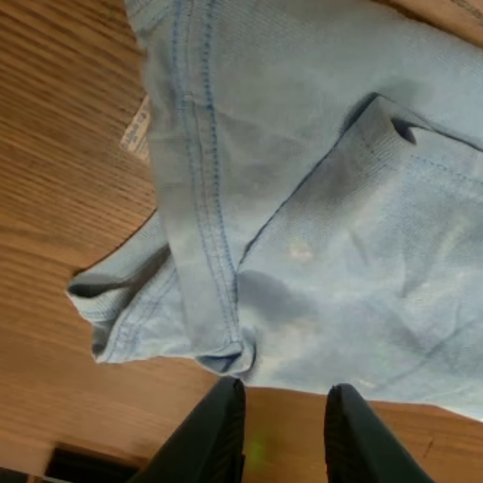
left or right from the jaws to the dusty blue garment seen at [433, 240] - right
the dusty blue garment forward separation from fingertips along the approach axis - 7.4 cm
